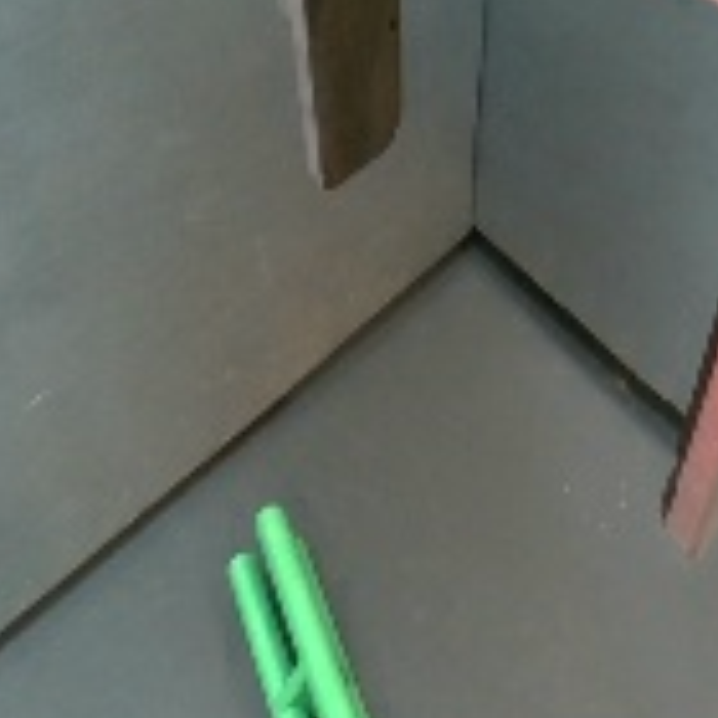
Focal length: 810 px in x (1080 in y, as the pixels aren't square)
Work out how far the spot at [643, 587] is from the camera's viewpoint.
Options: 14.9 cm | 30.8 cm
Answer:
30.8 cm
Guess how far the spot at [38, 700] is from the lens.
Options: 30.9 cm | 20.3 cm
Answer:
30.9 cm
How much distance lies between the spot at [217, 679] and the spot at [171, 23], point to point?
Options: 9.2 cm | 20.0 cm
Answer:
20.0 cm
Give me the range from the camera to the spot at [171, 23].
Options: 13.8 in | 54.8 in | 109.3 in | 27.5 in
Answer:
13.8 in
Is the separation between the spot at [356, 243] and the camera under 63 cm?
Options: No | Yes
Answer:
Yes
